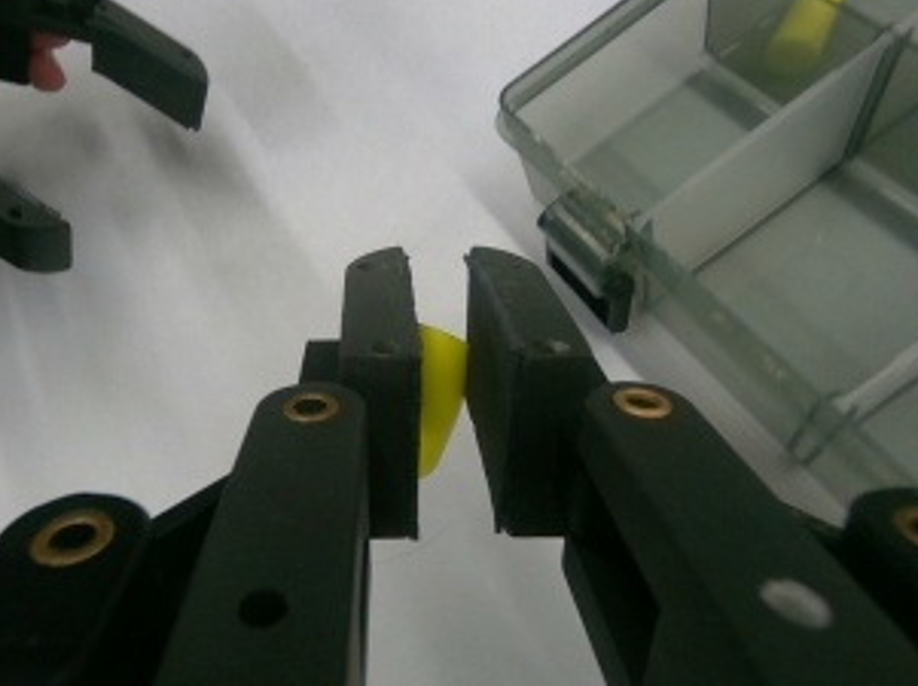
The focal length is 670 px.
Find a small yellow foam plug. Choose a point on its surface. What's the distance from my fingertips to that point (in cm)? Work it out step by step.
Where the fingertips would meet: at (441, 358), depth ≈ 11.2 cm
Small yellow foam plug: at (797, 47), depth ≈ 15.4 cm
Ahead = object depth - fingertip depth = 15.4 - 11.2 = 4.2 cm
Right of the fingertips ≈ 8.7 cm
Down from the fingertips ≈ -7.1 cm
Total distance = sqrt(ahead^2 + right^2 + down^2) = sqrt(4.2^2 + 8.7^2 + (-7.1)^2) = 12.0 cm
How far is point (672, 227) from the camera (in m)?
0.14
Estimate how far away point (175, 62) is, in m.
0.20
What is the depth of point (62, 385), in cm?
22.8
